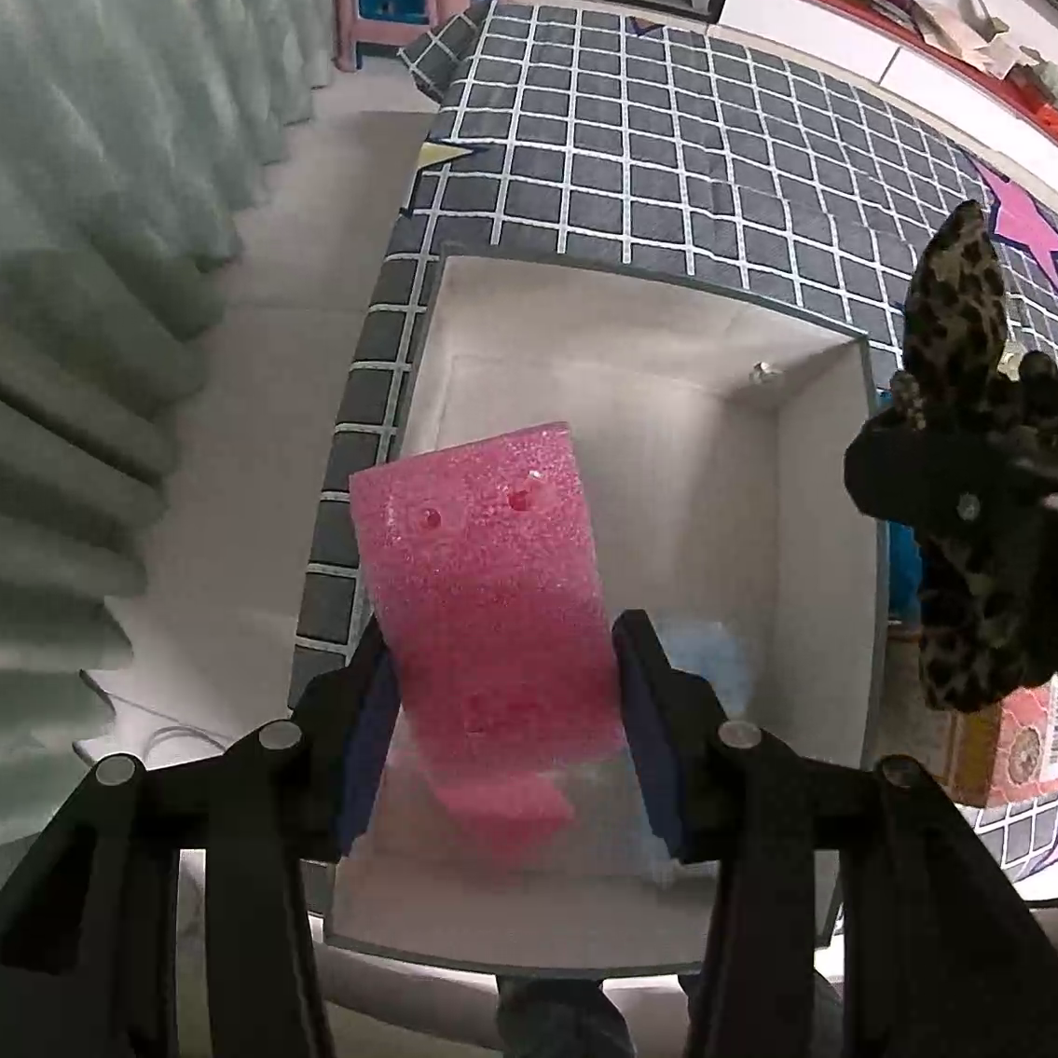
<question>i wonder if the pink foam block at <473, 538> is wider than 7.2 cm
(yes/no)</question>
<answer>no</answer>
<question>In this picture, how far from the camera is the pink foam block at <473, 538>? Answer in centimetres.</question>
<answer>10.3 cm</answer>
